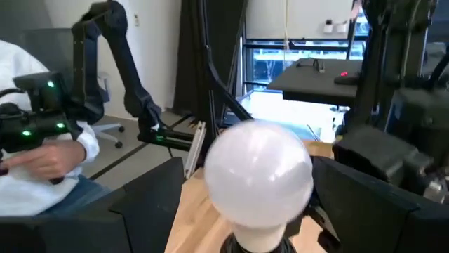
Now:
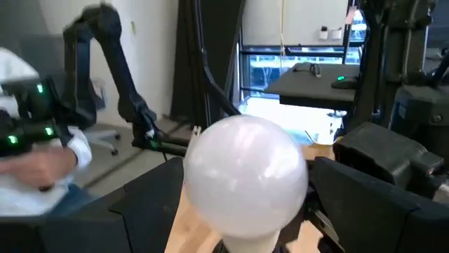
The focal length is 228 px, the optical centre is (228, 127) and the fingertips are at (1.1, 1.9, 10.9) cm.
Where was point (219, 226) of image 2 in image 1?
[233, 218]
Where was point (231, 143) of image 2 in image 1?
[245, 146]
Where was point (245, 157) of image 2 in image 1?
[257, 158]
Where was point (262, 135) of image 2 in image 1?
[274, 139]
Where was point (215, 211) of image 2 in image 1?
[230, 205]
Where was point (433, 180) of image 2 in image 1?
[422, 179]
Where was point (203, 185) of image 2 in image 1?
[218, 182]
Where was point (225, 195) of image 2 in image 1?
[240, 191]
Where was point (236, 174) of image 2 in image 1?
[250, 173]
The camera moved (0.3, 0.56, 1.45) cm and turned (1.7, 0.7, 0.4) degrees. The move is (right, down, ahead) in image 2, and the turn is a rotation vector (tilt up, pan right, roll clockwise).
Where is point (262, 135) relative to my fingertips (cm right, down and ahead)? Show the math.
Same point in image 1: (274, 139)
Lens distortion: small
Without the rotation = (274, 139) rotated by (-1.7, -0.7, -0.4) degrees = (271, 145)
Disparity in y = 145 − 135 = 10 px
Pixels from centre = 145 − 127 = 18 px
Depth = (focal length × move down − pixels from centre × move ahead) ÷ disparity = (228 × 0.56 − 18 × 1.45) ÷ 10 = (127.68 − 26.1) ÷ 10 = 101.58 ÷ 10 = 10.2 cm
Right of the camera = (x − centre x) × depth ÷ focal length = (262 − 228) × 10.2 ÷ 228 = 1.5 cm
Down from the camera = (y − centre y) × depth ÷ focal length = (135 − 127) × 10.2 ÷ 228 = 0.4 cm
Offset = (right, down, depth) − fingertips = (1.5, 0.4, 10.2) − (1.1, 1.9, 10.9) = (0.4, -1.5, -0.7) cm
Would the fingertips close on that exact spot? maybe
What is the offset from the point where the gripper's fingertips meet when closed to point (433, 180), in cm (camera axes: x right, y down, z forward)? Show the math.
Same point in image 1: (422, 179)
Lens distortion: small
Without the rotation = (422, 179) rotated by (-1.7, -0.7, -0.4) degrees = (419, 184)
Disparity in x = 419 − 433 = -14 px
Pixels from centre = 419 − 228 = 191 px
Depth = (focal length × move right − pixels from centre × move ahead) ÷ disparity = (228 × 0.3 − 191 × 1.45) ÷ (-14) = (68.4 − 276.95) ÷ (-14) = -208.55 ÷ (-14) = 14.9 cm
Right of the camera = (x − centre x) × depth ÷ focal length = (433 − 228) × 14.9 ÷ 228 = 13.4 cm
Down from the camera = (y − centre y) × depth ÷ focal length = (180 − 127) × 14.9 ÷ 228 = 3.5 cm
Offset = (right, down, depth) − fingertips = (13.4, 3.5, 14.9) − (1.1, 1.9, 10.9) = (12.3, 1.6, 4.0) cm
Would the fingertips close on that exact spot? no
